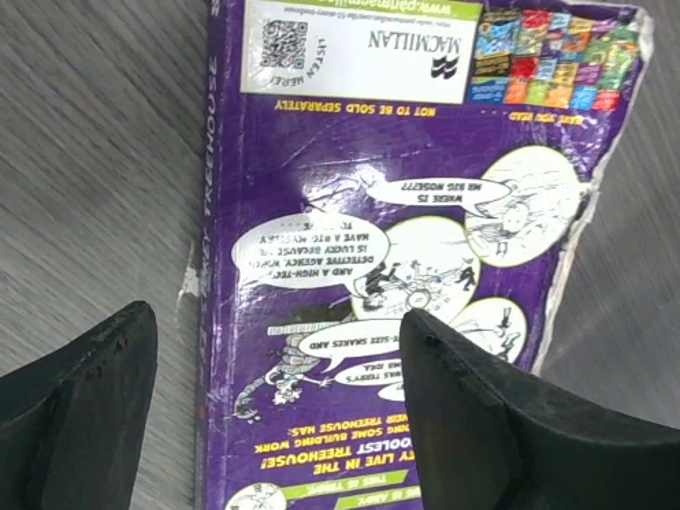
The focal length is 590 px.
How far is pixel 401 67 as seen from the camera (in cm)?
16.7

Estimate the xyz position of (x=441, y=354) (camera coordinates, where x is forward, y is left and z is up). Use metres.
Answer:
(0.110, -0.018, -0.018)

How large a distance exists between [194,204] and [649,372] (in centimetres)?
26.6

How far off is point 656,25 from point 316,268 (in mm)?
167

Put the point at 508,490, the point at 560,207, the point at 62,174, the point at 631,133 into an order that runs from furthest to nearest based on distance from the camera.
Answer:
the point at 631,133 → the point at 560,207 → the point at 62,174 → the point at 508,490

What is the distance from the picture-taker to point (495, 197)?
197 millimetres

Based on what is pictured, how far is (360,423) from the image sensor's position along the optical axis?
21.6cm

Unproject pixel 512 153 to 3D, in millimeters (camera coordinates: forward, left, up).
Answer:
(192, -54, 32)

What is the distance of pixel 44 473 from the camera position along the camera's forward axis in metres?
0.077

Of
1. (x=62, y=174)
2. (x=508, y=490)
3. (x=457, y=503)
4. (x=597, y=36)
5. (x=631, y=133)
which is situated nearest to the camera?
(x=508, y=490)

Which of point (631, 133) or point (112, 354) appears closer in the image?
point (112, 354)

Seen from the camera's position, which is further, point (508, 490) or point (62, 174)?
point (62, 174)

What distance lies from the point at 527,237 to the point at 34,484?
17.4 cm

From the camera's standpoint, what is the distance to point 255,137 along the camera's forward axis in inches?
6.31

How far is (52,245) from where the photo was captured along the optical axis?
0.550 feet

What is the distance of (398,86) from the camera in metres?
0.169

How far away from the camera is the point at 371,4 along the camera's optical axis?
0.516 feet

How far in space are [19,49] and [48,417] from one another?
110 millimetres

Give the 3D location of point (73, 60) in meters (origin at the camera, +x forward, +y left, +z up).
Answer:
(0.152, 0.072, 0.052)

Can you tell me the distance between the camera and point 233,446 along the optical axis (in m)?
0.199

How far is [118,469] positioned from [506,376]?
0.245ft

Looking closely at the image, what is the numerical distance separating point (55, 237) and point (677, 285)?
0.946ft
